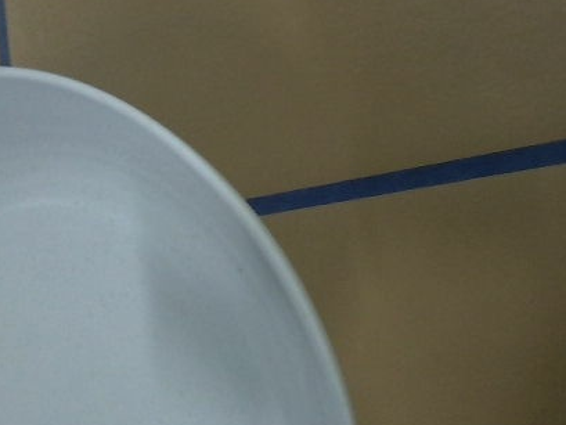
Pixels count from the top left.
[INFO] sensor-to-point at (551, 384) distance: 269mm.
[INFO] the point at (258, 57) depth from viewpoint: 332mm.
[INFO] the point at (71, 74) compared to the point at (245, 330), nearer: The point at (245, 330).
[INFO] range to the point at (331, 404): 167mm.
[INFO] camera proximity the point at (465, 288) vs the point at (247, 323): The point at (247, 323).
